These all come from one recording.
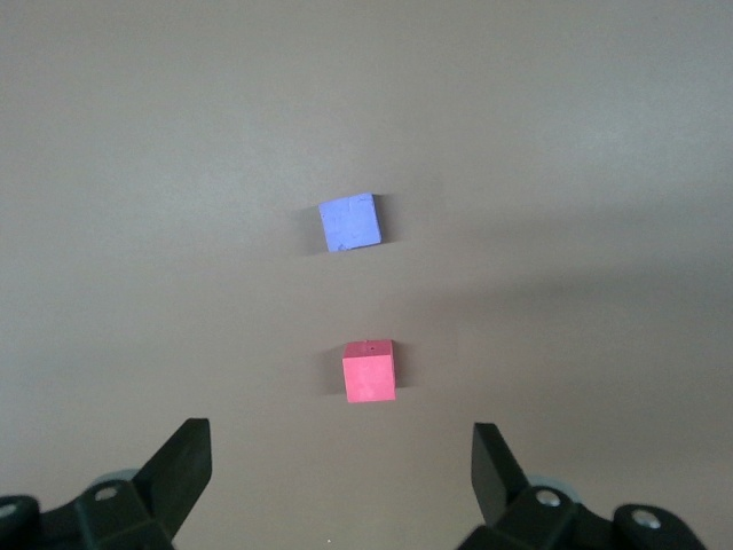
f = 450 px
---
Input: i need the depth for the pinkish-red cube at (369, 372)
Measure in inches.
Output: 21.6 in
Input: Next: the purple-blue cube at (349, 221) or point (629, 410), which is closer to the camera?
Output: The purple-blue cube at (349, 221)
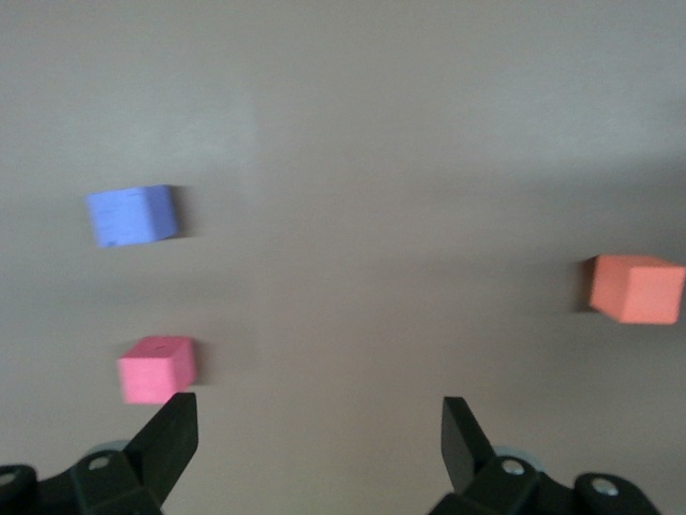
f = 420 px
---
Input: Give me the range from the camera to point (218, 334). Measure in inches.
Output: 20.9 in
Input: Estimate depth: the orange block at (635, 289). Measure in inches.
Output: 17.3 in
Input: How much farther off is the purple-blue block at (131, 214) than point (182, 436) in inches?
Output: 11.7 in
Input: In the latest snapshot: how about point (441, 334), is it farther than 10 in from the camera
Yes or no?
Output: Yes
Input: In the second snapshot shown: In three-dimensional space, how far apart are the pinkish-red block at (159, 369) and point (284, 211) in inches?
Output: 9.2 in
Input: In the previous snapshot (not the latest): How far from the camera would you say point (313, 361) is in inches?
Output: 24.0 in
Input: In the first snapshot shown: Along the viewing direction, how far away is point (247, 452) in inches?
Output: 25.2 in
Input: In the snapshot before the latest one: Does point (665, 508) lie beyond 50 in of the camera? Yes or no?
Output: No
